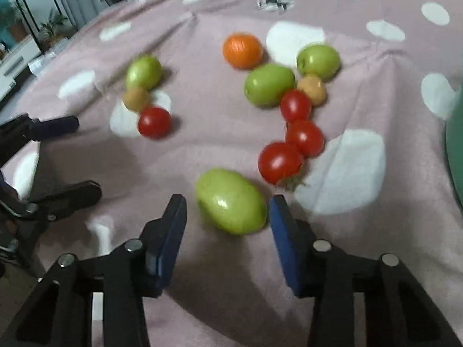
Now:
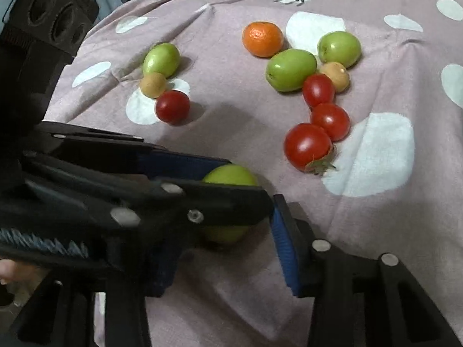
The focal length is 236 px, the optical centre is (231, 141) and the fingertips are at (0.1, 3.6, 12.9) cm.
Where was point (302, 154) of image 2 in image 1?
[275, 171]
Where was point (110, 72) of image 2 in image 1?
[94, 85]
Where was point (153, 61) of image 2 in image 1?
[135, 74]
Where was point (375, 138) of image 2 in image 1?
[347, 156]
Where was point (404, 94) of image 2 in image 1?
[379, 110]
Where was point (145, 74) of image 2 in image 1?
[127, 87]
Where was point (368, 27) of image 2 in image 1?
[348, 38]
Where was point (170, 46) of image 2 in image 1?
[152, 59]
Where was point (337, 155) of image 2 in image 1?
[309, 172]
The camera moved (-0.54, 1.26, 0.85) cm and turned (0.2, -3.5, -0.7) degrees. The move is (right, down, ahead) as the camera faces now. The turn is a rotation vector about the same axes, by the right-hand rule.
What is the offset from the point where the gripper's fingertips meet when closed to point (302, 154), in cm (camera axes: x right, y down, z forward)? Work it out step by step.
Match in image 1: (275, 171)
Lens distortion: small
Corrected for the turn = (275, 171) rotated by (-0.2, 3.5, 0.7) degrees = (290, 173)
Shift in y = 173 - 154 = 19 px
Pixels from centre = 173 - 141 = 32 px
Depth = (focal length × move down - pixels from centre × move ahead) / shift = (236 × 1.26 - 32 × 0.85) / 19 = (297.36 - 27.2) / 19 = 270.16 / 19 = 14.2 cm
Right of the camera = (x - centre x) × depth / focal length = (302 - 231) × 14.2 / 236 = 4.3 cm
Down from the camera = (y - centre y) × depth / focal length = (154 - 141) × 14.2 / 236 = 0.8 cm
Offset = (right, down, depth) - fingertips = (4.3, 0.8, 14.2) - (0.1, 3.6, 12.9) = (4.2, -2.8, 1.3) cm
Between the fingers? no
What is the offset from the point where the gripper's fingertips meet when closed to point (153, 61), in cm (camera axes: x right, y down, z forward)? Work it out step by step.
Match in image 1: (135, 74)
Lens distortion: too large to triangulate
Estimated depth ≈ 23.2 cm
Right of the camera ≈ -8.4 cm
Down from the camera ≈ -8.6 cm
Offset = (right, down, depth) - fingertips = (-8.4, -8.6, 23.2) - (0.1, 3.6, 12.9) = (-8.5, -12.2, 10.3) cm
Between the fingers? no
